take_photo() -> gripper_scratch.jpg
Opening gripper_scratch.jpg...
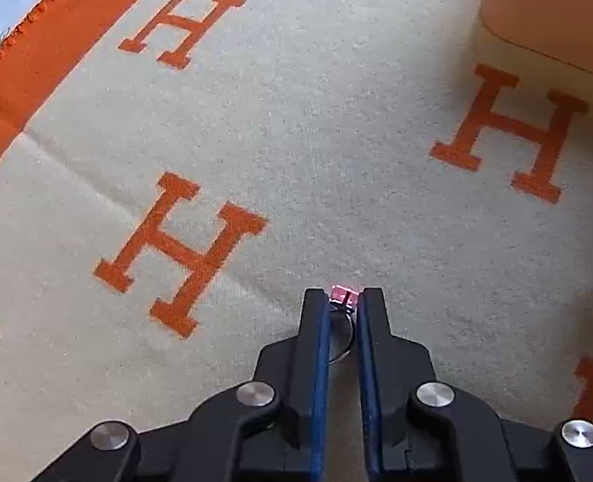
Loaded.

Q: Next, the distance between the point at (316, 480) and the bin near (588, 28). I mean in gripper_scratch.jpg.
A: It comes to 15.8 cm.
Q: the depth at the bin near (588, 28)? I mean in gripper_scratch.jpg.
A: 12.6 cm from the camera.
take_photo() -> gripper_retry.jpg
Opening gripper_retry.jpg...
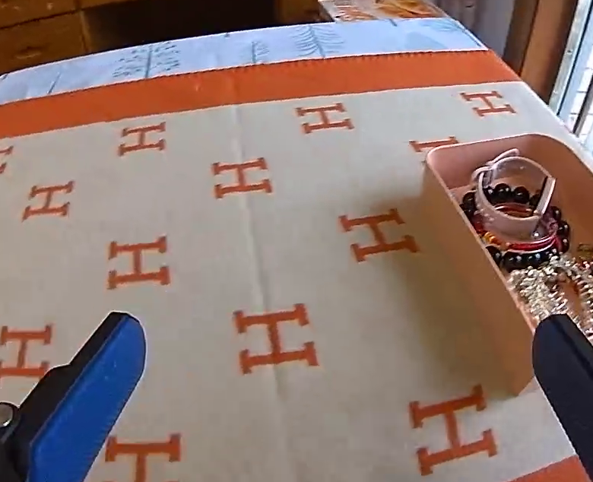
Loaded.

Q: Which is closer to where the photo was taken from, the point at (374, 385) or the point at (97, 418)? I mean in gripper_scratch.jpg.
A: The point at (374, 385) sits closer.
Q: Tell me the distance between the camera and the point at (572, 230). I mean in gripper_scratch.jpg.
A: Estimated at 12.6 cm.
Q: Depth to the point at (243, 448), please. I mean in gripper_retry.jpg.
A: Around 23.7 cm.
